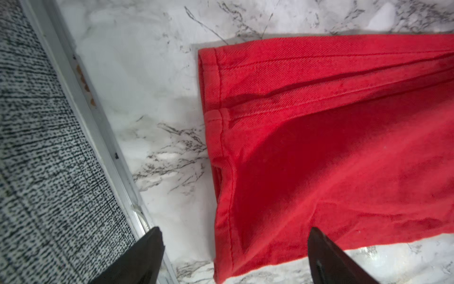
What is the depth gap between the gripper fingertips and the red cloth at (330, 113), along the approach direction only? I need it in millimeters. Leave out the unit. 80
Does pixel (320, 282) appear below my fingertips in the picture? yes
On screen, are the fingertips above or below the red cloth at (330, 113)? below
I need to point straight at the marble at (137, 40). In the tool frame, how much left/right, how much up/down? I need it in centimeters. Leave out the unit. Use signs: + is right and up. (-7.3, +10.0)
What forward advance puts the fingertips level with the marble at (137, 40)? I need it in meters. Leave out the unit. 0.083
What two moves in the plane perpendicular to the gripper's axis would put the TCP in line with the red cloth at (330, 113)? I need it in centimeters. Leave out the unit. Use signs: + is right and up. (+9.0, +4.6)
